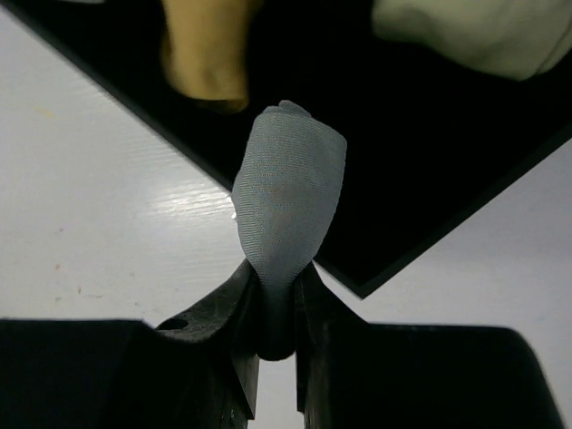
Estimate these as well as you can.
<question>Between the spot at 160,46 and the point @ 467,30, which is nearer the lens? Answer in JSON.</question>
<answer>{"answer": "point @ 467,30"}</answer>
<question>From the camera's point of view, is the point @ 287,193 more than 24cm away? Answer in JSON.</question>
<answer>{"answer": false}</answer>
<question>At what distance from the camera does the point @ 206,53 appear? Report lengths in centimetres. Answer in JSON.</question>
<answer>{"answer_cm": 16.0}</answer>
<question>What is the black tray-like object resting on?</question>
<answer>a white surface</answer>
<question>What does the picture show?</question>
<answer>A dark gripper holds a grey ribbed fabric item, possibly a rolled sock, above a white surface and a black tray-like object with yellow and pale fabric items on it.</answer>
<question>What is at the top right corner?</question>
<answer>a pale, cream-coloured fabric item</answer>
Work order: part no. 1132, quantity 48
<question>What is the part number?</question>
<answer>1132</answer>
